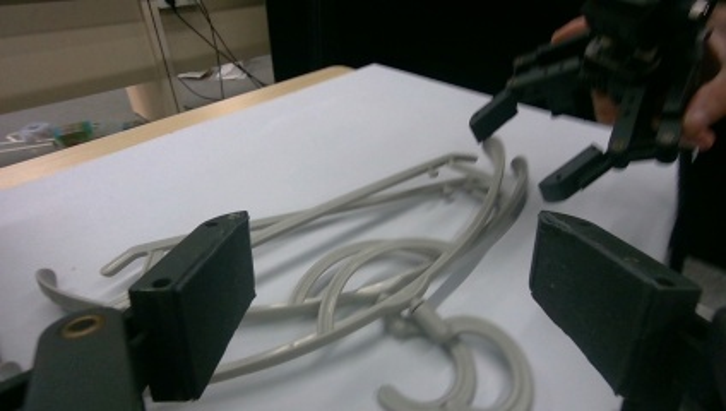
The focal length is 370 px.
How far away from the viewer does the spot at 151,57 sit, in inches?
about 60.8 in

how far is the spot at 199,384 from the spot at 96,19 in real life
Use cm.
about 175.8 cm

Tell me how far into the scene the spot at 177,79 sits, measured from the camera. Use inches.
about 64.7 in

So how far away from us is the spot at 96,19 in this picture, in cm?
about 136.0 cm

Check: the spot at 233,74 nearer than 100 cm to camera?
no

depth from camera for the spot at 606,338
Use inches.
about 2.9 in

